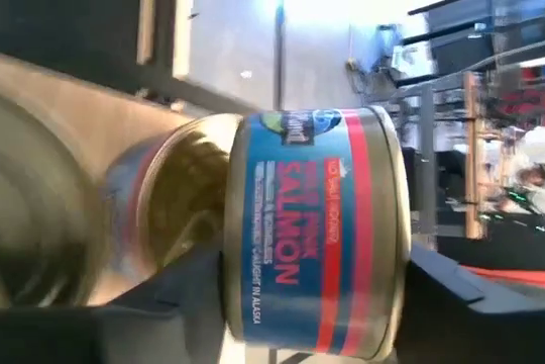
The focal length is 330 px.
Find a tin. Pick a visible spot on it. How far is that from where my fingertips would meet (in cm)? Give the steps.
Where the fingertips would meet: at (304, 239), depth ≈ 10.9 cm
Tin: at (318, 229), depth ≈ 7.7 cm
Ahead = object depth − fingertip depth = 7.7 − 10.9 = -3.2 cm
Right of the fingertips ≈ 0.0 cm
Down from the fingertips ≈ -0.8 cm
Straight-line distance = √(ahead² + right² + down²) = √((-3.2)² + 0.0² + (-0.8)²) = 3.3 cm
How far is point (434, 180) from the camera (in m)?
2.676
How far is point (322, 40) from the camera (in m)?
2.309
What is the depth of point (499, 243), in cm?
369.5
